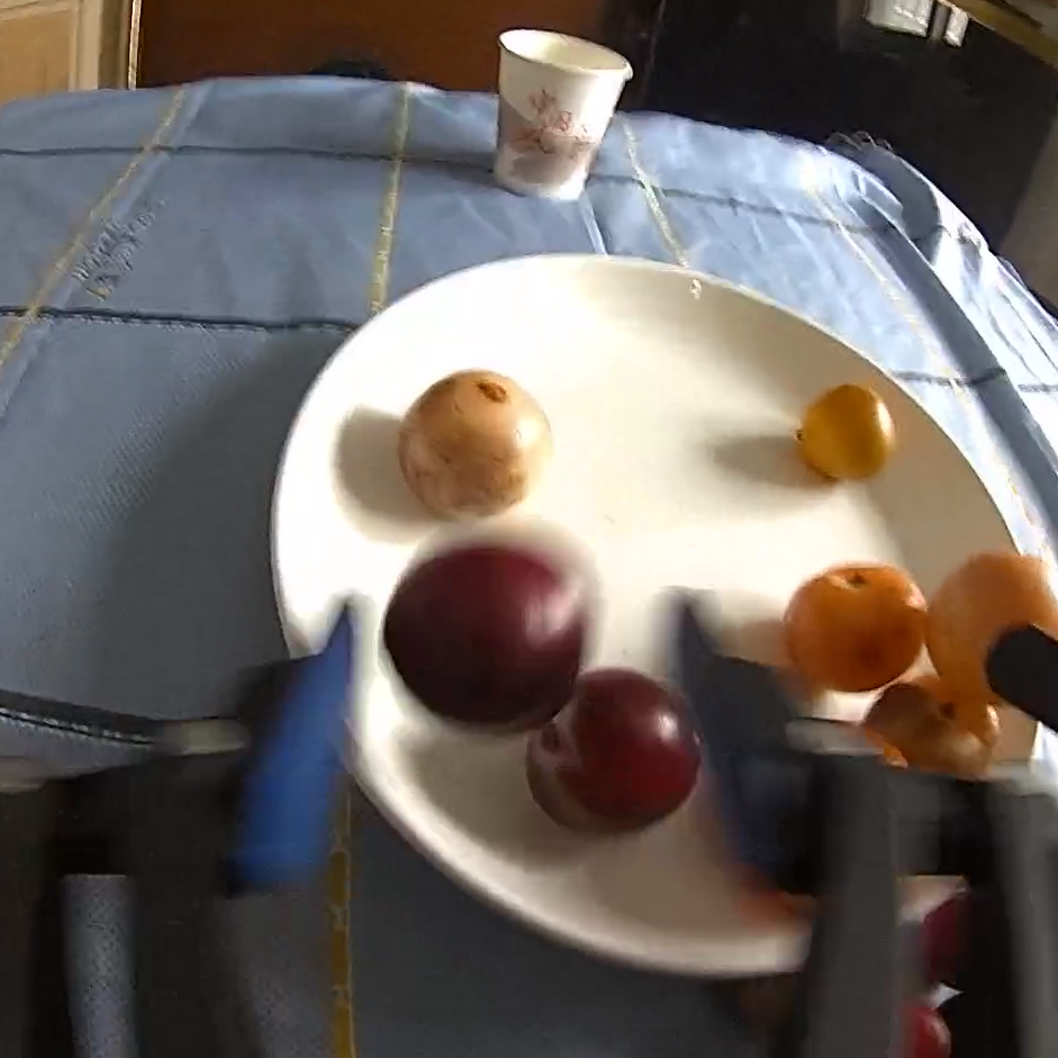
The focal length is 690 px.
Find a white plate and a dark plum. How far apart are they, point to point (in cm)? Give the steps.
White plate: at (638, 325), depth ≈ 28.0 cm
Dark plum: at (488, 636), depth ≈ 10.2 cm
Offset across the image ≈ 9.4 cm
Depth offset = 28.0 − 10.2 = 17.8 cm
Distance = √(offset across the image² + depth offset²) = √(9.4² + 17.8²) = 20.1 cm
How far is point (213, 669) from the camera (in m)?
0.170
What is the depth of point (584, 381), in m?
0.263
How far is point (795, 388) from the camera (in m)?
0.278
